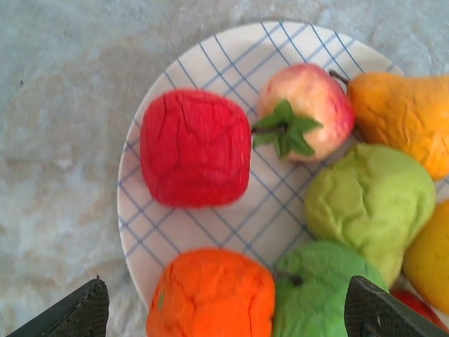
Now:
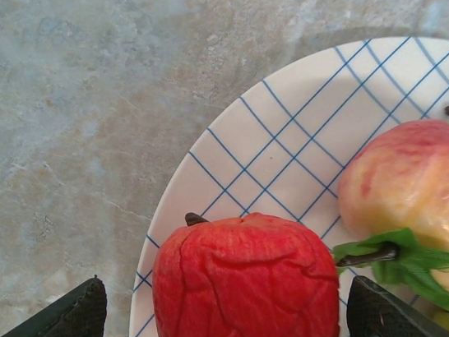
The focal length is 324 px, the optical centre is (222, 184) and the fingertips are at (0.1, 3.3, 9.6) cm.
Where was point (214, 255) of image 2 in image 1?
[183, 94]
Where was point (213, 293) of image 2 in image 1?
[181, 112]
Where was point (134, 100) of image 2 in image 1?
[126, 40]
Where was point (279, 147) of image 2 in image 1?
[223, 81]
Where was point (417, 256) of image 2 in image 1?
[295, 125]
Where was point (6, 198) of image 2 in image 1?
[30, 92]
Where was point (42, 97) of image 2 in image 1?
[60, 29]
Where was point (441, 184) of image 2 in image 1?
[306, 83]
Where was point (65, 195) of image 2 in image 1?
[73, 95]
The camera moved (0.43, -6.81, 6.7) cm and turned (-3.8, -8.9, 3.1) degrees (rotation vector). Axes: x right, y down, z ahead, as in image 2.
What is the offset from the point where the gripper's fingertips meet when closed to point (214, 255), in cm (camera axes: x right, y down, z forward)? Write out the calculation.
Match in image 1: (183, 94)
Lens distortion: small
Without the rotation = (183, 94) rotated by (3.8, 8.9, -3.1) degrees = (228, 72)
Shift in y = 72 - 255 = -183 px
Pixels from centre = 72 - 184 = -112 px
Depth = (focal length * move down - pixels from centre * move ahead) / shift = (324 * (-6.81) - (-112) * 6.7) / (-183) = (-2206.44 - (-750.4)) / (-183) = -1456.04 / (-183) = 8.0 cm
Right of the camera = (x - centre x) * depth / focal length = (214 - 222) * 8.0 / 324 = -0.2 cm
Down from the camera = (y - centre y) * depth / focal length = (255 - 184) * 8.0 / 324 = 1.8 cm
Offset = (right, down, depth) - fingertips = (-0.2, 1.8, 8.0) - (0.1, 3.3, 9.6) = (-0.3, -1.5, -1.6) cm
Between the fingers? no
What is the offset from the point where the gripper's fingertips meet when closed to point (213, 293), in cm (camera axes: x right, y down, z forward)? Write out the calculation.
Match in image 1: (181, 112)
Lens distortion: small
Without the rotation = (181, 112) rotated by (3.8, 8.9, -3.1) degrees = (227, 91)
Shift in y = 91 - 293 = -202 px
Pixels from centre = 91 - 184 = -93 px
Depth = (focal length * move down - pixels from centre * move ahead) / shift = (324 * (-6.81) - (-93) * 6.7) / (-202) = (-2206.44 - (-623.1)) / (-202) = -1583.34 / (-202) = 7.8 cm
Right of the camera = (x - centre x) * depth / focal length = (213 - 222) * 7.8 / 324 = -0.2 cm
Down from the camera = (y - centre y) * depth / focal length = (293 - 184) * 7.8 / 324 = 2.6 cm
Offset = (right, down, depth) - fingertips = (-0.2, 2.6, 7.8) - (0.1, 3.3, 9.6) = (-0.3, -0.7, -1.8) cm
Between the fingers? maybe
